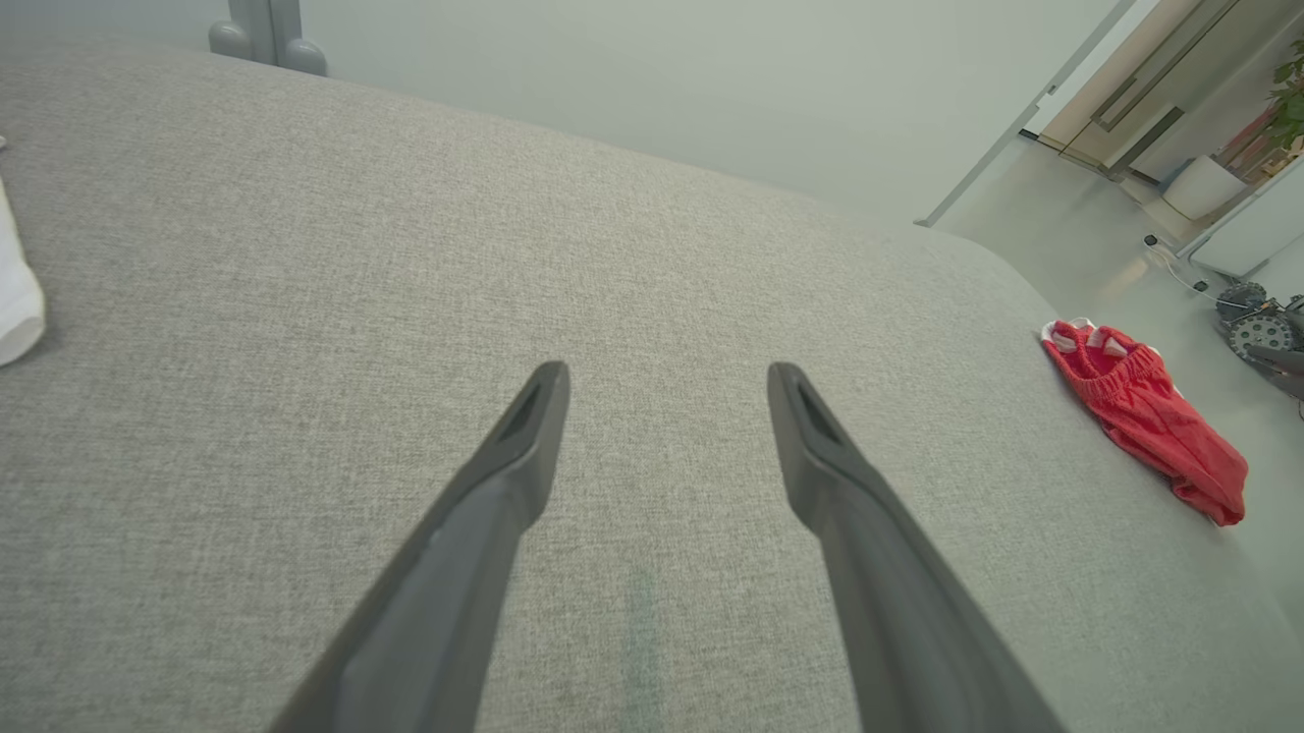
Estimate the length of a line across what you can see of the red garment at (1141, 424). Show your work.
Actual size ≈ 5.8 cm
Opposite edges: (1116, 445), (1179, 394)
Size in the image = √((1179 - 1116)² + (445 - 394)²) = 81 px
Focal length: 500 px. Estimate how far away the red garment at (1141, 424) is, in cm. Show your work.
Distance = focal length × actual size / size in the image = 500 × 5.8 / 81 = 35.8 cm
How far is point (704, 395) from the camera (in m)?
0.22
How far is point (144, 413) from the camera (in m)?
0.14
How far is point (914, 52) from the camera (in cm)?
59.4
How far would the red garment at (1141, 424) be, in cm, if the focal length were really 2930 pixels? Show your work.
Distance = focal length × actual size / size in the image = 2930 × 5.8 / 81 = 209.8 cm
